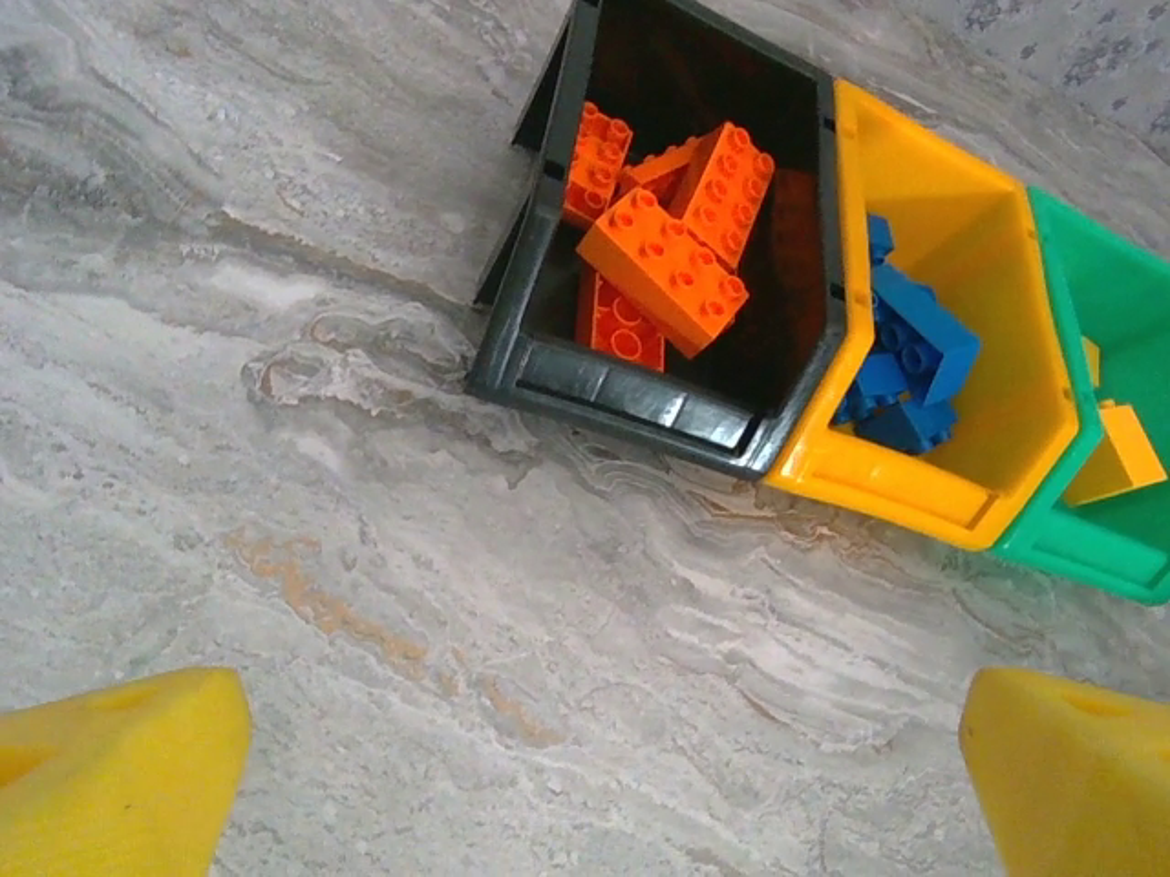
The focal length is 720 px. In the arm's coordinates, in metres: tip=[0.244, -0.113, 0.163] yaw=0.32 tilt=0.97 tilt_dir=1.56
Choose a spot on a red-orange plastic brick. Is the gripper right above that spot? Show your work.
Red-orange plastic brick: at (644, 251)
Spot straight below the gripper: (392, 751)
Gap right in the picture ≈ 0.063 m
Gap up in the picture ≈ 0.174 m
Picture right, in the arm's axes = (cos(yaw), sin(yaw)) = (cos(0.32), sin(0.32)) = (0.949, 0.315)
Picture up, in the arm's axes = (-sin(yaw), cos(yaw)) = (-0.315, 0.949)
Move = gap right * picture right + gap up * picture up = 0.063 * (0.949, 0.315) + 0.174 * (-0.315, 0.949) = (0.005, 0.185) m
Target = tip + move = (0.244, -0.113) + (0.005, 0.185) = (0.249, 0.072) m
Length of the move = sqrt(0.005^2 + 0.185^2) = 0.185 m
Lined up (within 0.02 m)? 0.185 >= 0.02, so no
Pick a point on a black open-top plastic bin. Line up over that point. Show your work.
Black open-top plastic bin: at (664, 64)
Spot straight below the gripper: (392, 751)
Gap right in the picture ≈ 0.069 m
Gap up in the picture ≈ 0.268 m
Picture right, in the arm's axes = (cos(yaw), sin(yaw)) = (cos(0.32), sin(0.32)) = (0.949, 0.315)
Picture up, in the arm's axes = (-sin(yaw), cos(yaw)) = (-0.315, 0.949)
Move = gap right * picture right + gap up * picture up = 0.069 * (0.949, 0.315) + 0.268 * (-0.315, 0.949) = (-0.019, 0.276) m
Target = tip + move = (0.244, -0.113) + (-0.019, 0.276) = (0.225, 0.163) m
Length of the move = sqrt((-0.019)^2 + 0.276^2) = 0.277 m
Already lined up (within 0.02 m)? 0.277 >= 0.02, so no
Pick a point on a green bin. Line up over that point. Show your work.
Green bin: at (1106, 284)
Spot straight below the gripper: (392, 751)
Gap right in the picture ≈ 0.347 m
Gap up in the picture ≈ 0.242 m
Picture right, in the arm's axes = (cos(yaw), sin(yaw)) = (cos(0.32), sin(0.32)) = (0.949, 0.315)
Picture up, in the arm's axes = (-sin(yaw), cos(yaw)) = (-0.315, 0.949)
Move = gap right * picture right + gap up * picture up = 0.347 * (0.949, 0.315) + 0.242 * (-0.315, 0.949) = (0.253, 0.339) m
Target = tip + move = (0.244, -0.113) + (0.253, 0.339) = (0.497, 0.226) m
Length of the move = sqrt(0.253^2 + 0.339^2) = 0.423 m
Already lined up (within 0.02 m)? 0.423 >= 0.02, so no
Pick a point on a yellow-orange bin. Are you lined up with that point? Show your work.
Yellow-orange bin: at (957, 211)
Spot straight below the gripper: (392, 751)
Gap right in the picture ≈ 0.236 m
Gap up in the picture ≈ 0.252 m
Picture right, in the arm's axes = (cos(yaw), sin(yaw)) = (cos(0.32), sin(0.32)) = (0.949, 0.315)
Picture up, in the arm's axes = (-sin(yaw), cos(yaw)) = (-0.315, 0.949)
Move = gap right * picture right + gap up * picture up = 0.236 * (0.949, 0.315) + 0.252 * (-0.315, 0.949) = (0.145, 0.313) m
Target = tip + move = (0.244, -0.113) + (0.145, 0.313) = (0.389, 0.200) m
Length of the move = sqrt(0.145^2 + 0.313^2) = 0.345 m
Lined up (within 0.02 m)? 0.345 >= 0.02, so no
